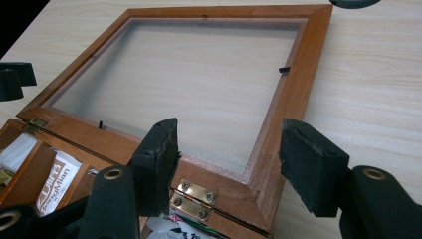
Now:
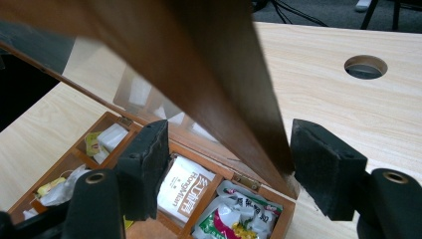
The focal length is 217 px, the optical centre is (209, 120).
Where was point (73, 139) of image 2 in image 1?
out of view
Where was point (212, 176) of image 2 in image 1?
hidden
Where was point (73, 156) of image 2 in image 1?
out of view
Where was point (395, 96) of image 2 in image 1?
[406, 24]
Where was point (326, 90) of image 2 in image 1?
hidden
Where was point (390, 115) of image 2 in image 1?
[401, 54]
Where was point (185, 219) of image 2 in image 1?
out of view
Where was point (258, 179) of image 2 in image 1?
[207, 199]
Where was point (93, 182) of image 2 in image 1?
on the gripper
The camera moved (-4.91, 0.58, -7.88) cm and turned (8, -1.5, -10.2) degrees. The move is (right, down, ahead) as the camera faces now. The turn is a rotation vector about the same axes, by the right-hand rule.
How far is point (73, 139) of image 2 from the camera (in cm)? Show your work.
In image 1: out of view, so can't triangulate
Depth by eye ~ 35.6 cm
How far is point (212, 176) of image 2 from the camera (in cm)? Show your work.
In image 1: hidden, so can't triangulate
Depth by eye ~ 20.4 cm
